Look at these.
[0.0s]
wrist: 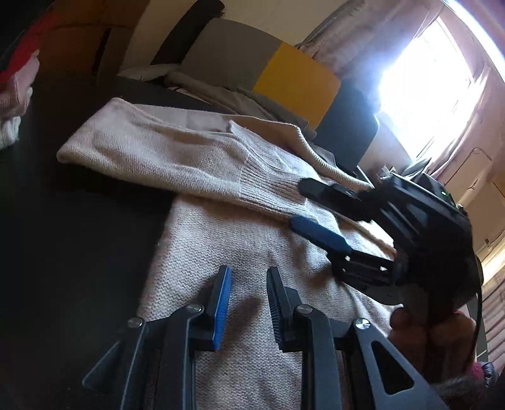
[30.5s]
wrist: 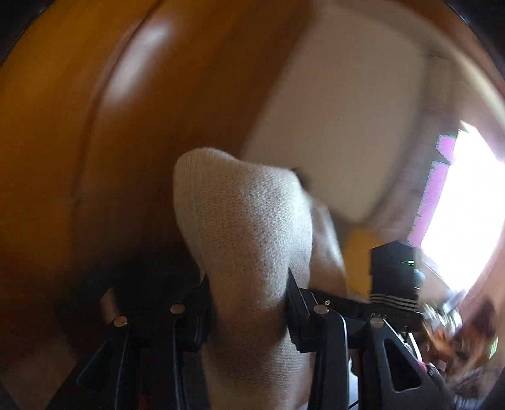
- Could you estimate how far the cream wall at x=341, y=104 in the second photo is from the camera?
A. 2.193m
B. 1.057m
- B.
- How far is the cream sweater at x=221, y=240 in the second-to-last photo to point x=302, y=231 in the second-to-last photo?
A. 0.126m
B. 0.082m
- B.
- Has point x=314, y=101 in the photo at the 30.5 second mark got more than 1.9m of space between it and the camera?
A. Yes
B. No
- B.
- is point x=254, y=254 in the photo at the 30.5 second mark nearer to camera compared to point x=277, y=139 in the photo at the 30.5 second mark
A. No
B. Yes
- B.
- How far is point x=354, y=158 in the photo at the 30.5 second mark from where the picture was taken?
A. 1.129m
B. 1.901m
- A.
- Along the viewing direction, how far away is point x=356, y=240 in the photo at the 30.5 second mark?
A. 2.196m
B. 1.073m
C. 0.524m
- B.
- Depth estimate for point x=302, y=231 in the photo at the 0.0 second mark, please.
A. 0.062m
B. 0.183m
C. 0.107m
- B.
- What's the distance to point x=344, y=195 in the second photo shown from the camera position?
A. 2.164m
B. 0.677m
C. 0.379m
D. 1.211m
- D.
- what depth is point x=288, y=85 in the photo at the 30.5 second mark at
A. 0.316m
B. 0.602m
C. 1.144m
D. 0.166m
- C.
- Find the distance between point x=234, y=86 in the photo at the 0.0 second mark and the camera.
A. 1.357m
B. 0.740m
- B.
